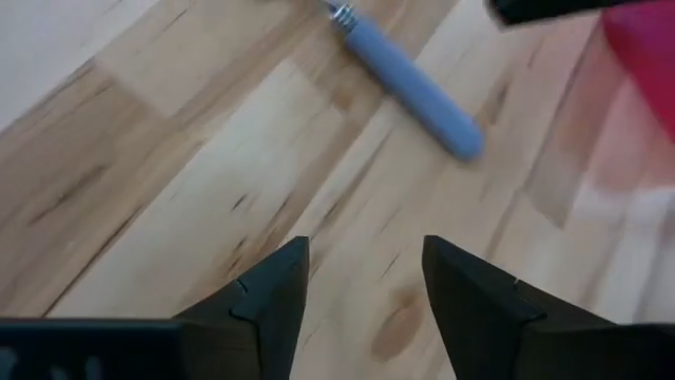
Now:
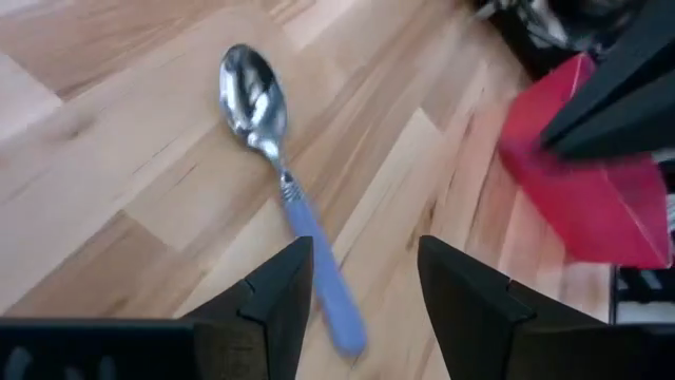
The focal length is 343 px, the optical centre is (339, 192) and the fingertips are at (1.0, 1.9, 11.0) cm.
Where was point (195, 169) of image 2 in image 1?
[186, 14]
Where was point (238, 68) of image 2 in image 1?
out of view
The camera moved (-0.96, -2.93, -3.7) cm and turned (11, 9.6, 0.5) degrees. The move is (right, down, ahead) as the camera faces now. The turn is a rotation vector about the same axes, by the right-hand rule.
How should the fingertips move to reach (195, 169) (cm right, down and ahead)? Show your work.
In image 1: (186, 14)
Lens distortion: small
Corrected for the turn = (186, 14) rotated by (-11, -9.6, -0.5) degrees = (125, 81)
Shift in y = 81 − 169 = -88 px
Pixels from centre = 81 − 192 = -111 px
Depth = (focal length × move down − pixels from centre × move ahead) ÷ shift = (343 × (-2.93) − (-111) × (-3.7)) ÷ (-88) = (-1004.99 − 410.7) ÷ (-88) = -1415.69 ÷ (-88) = 16.1 cm
Right of the camera = (x − centre x) × depth ÷ focal length = (195 − 339) × 16.1 ÷ 343 = -6.8 cm
Down from the camera = (y − centre y) × depth ÷ focal length = (169 − 192) × 16.1 ÷ 343 = -1.1 cm
Offset = (right, down, depth) − fingertips = (-6.8, -1.1, 16.1) − (1.0, 1.9, 11.0) = (-7.8, -3.0, 5.1) cm
Between the fingers? no
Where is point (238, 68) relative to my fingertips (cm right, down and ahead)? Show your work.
In image 1: out of view, so can't triangulate
Estimated depth ≈ 16.8 cm
Right of the camera = (x − centre x) × depth ÷ focal length = (238 − 339) × 16.8 ÷ 343 = -4.9 cm
Down from the camera = (y − centre y) × depth ÷ focal length = (68 − 192) × 16.8 ÷ 343 = -6.1 cm
Offset = (right, down, depth) − fingertips = (-4.9, -6.1, 16.8) − (1.0, 1.9, 11.0) = (-5.9, -8.0, 5.8) cm
Between the fingers? no
